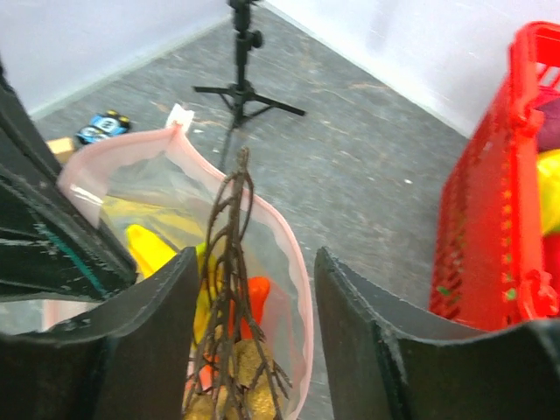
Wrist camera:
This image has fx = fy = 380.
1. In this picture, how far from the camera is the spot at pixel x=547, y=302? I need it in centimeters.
21.9 centimetres
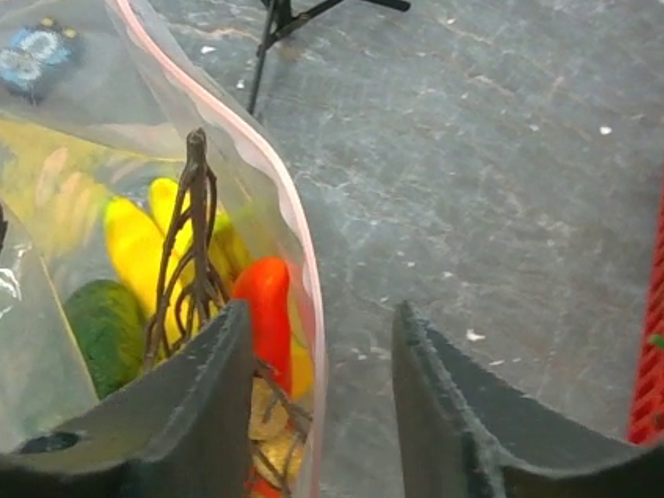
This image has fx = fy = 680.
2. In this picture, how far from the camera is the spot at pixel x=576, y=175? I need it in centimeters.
50.4 centimetres
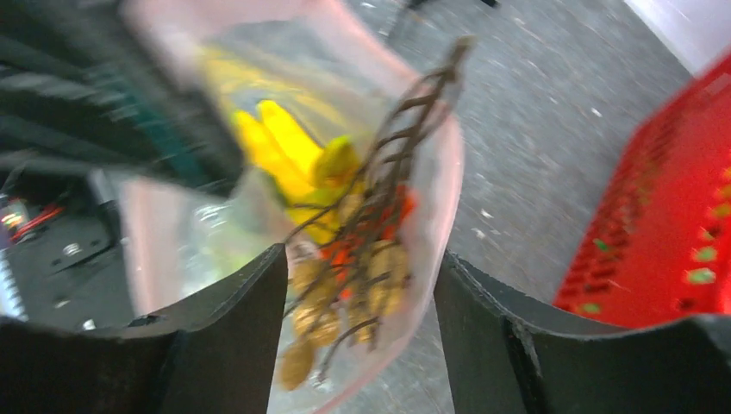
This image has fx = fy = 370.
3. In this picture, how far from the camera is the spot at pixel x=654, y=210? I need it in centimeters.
29.3 centimetres
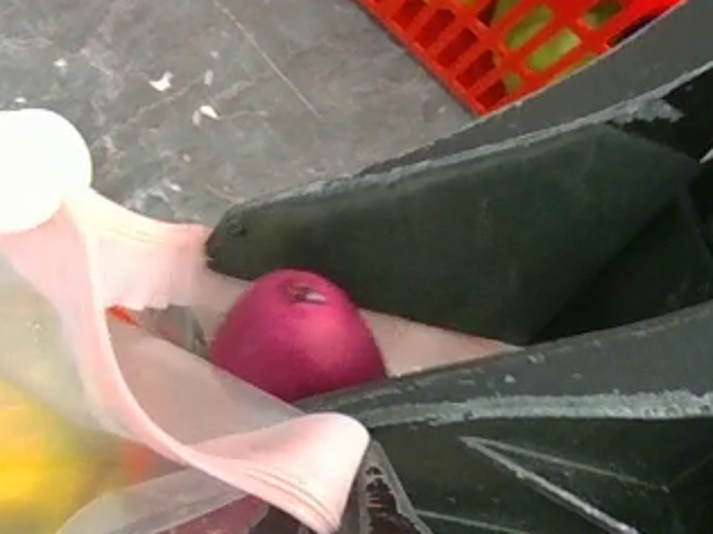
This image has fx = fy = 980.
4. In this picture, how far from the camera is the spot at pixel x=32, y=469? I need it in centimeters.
16.0 centimetres
